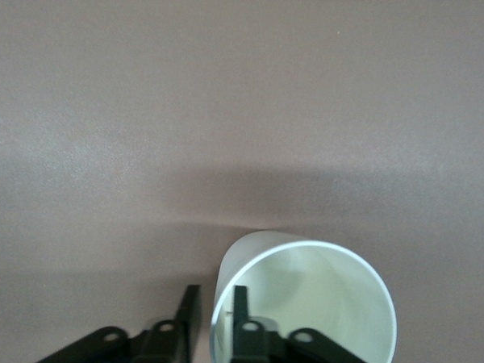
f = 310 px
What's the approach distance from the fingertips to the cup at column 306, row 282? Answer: Something like 3.6 cm.
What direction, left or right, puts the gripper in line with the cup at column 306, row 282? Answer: Looks like right.
